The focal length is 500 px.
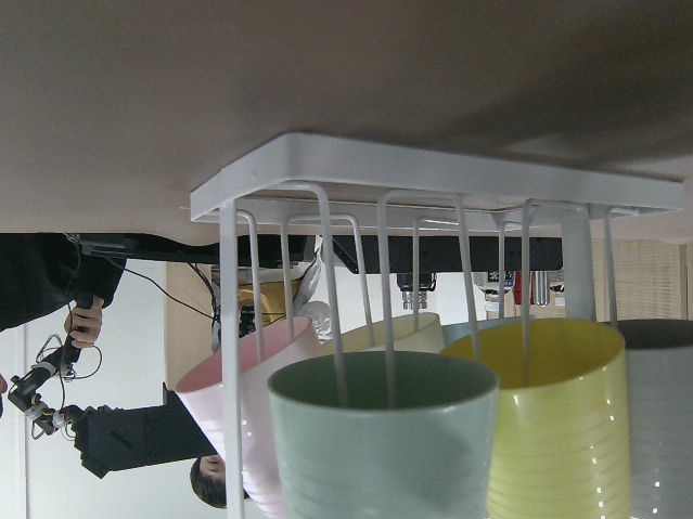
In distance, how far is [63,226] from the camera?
416 millimetres

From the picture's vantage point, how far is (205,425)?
0.238 metres

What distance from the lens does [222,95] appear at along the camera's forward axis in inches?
4.80

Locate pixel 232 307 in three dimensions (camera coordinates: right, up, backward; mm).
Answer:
(-45, -19, -201)

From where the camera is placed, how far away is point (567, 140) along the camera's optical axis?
0.172m

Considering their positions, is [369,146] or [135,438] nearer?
[369,146]

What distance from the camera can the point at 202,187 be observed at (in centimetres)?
23.7

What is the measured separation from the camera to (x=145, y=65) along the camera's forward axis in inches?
4.05

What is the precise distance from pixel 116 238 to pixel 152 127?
1.291ft

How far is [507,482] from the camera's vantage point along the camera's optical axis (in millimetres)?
193

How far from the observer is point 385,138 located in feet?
0.536

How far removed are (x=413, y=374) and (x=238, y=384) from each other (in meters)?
0.069

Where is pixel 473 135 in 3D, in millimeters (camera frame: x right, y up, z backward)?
(41, 40, -163)

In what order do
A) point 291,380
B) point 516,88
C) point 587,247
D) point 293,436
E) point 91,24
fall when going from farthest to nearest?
point 587,247 → point 291,380 → point 293,436 → point 516,88 → point 91,24

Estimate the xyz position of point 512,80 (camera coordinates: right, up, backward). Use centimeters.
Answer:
(3.8, 4.1, -11.6)

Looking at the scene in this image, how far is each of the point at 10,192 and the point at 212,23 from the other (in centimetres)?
21.5

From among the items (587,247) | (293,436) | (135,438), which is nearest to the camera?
(293,436)

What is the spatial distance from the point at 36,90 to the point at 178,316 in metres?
1.037

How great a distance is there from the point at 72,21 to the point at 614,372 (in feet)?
0.622

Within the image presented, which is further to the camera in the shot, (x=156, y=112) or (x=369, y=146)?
(x=369, y=146)

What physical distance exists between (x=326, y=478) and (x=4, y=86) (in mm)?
125

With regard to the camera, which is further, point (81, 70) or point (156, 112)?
point (156, 112)

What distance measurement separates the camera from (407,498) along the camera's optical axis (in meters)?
0.136
